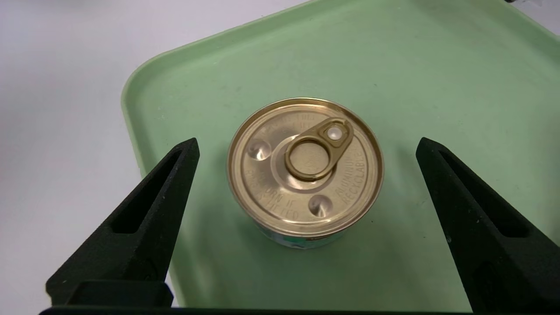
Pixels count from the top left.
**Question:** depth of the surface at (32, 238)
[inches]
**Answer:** 5.9 in.

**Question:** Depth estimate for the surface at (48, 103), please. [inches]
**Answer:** 7.6 in.

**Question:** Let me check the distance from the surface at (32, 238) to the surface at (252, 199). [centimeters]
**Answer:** 12.7 cm.

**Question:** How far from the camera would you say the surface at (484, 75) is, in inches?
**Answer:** 7.3 in.

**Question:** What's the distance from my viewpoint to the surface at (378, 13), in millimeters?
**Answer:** 218 mm.

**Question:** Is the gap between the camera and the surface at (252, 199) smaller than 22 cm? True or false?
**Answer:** True.

